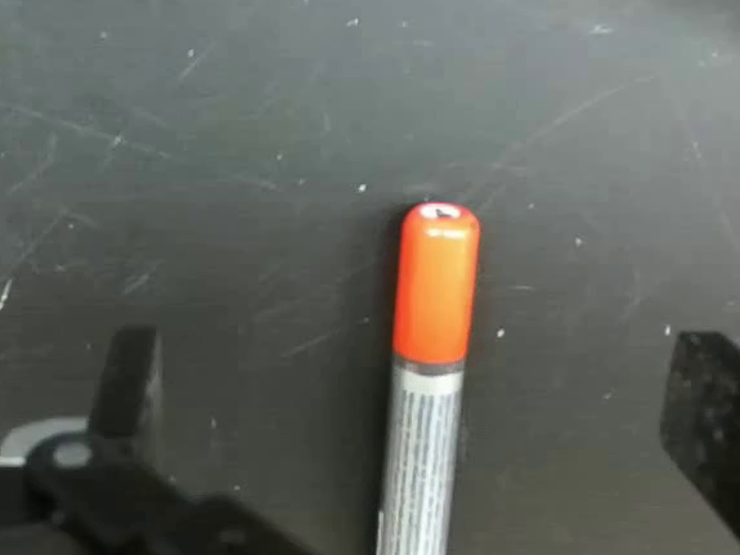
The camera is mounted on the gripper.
(1) What depth would a depth sensor at the camera report for the spot at (x=21, y=155), in centimetres?
Solution: 21.0 cm
(2) The spot at (x=606, y=506) or the spot at (x=59, y=357), farther from camera?
Solution: the spot at (x=606, y=506)
(3) What depth does the camera see the spot at (x=25, y=274) at, in centimetres?
Solution: 22.1 cm
(4) The spot at (x=276, y=216) closer than 30 cm to the lens? Write 1 for yes and 0 for no.
Solution: 1
(5) How far back from the spot at (x=140, y=260) is the spot at (x=424, y=551) along the optical axis, in centimetres?
Solution: 3.5 cm
(6) How far are the spot at (x=606, y=506) and the spot at (x=59, y=357) from each other, in centimetres?
Solution: 16.1 cm
